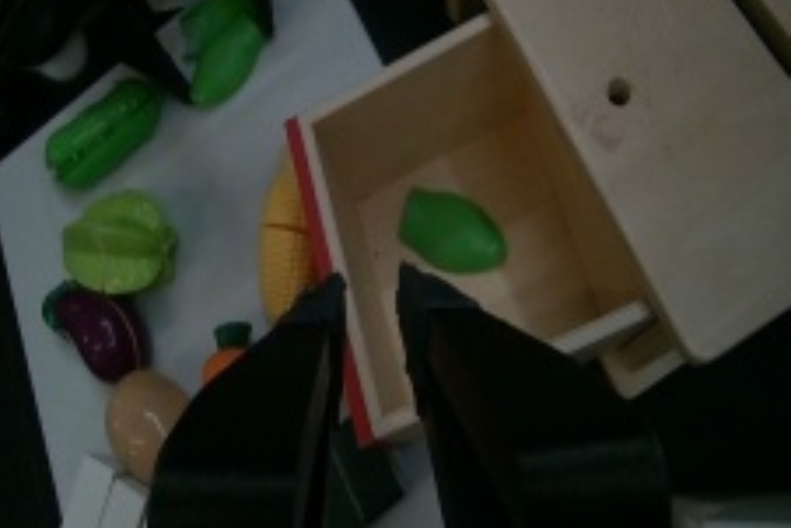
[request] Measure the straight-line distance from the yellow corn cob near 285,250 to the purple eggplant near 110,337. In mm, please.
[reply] about 108 mm
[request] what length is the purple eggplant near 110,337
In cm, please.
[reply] about 6.3 cm
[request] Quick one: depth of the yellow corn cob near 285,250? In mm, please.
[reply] about 290 mm
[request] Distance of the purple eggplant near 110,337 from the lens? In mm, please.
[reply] about 307 mm
